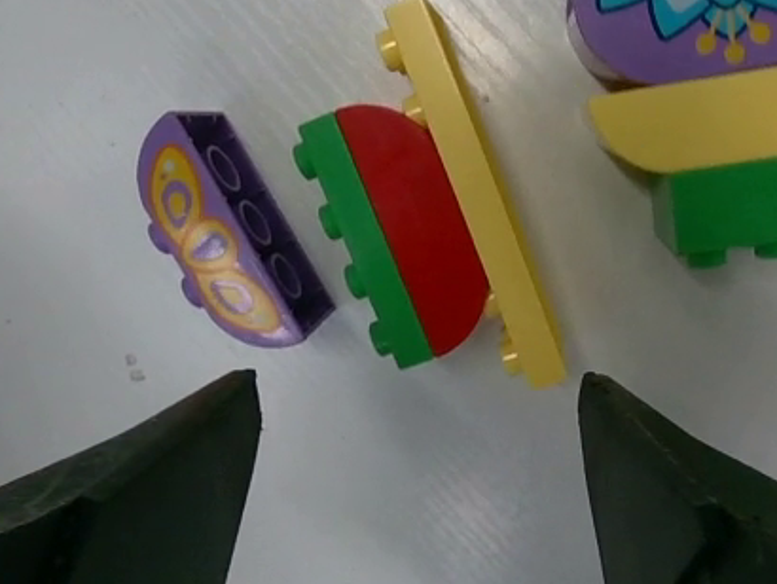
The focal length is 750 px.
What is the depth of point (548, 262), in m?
0.204
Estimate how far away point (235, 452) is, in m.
0.135
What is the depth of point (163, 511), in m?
0.101
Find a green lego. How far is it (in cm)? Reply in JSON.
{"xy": [325, 158], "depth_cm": 17.2}
